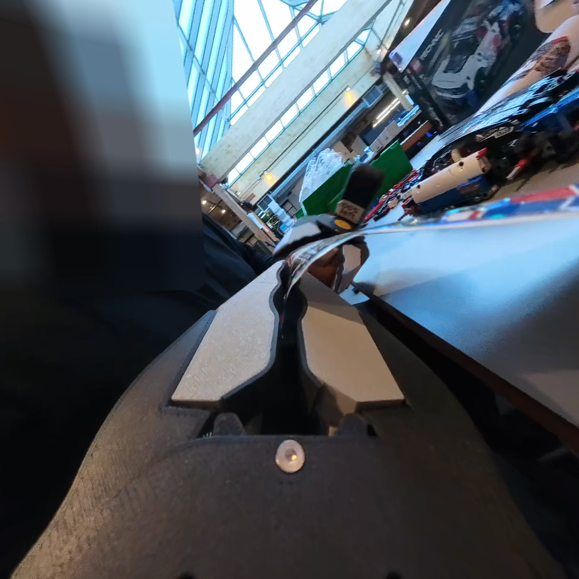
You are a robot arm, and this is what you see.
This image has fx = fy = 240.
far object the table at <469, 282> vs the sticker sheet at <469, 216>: the table
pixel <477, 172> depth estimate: 0.262 m
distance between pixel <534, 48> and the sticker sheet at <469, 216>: 0.811 m
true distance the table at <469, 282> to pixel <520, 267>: 0.031 m
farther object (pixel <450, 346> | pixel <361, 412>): pixel <450, 346>
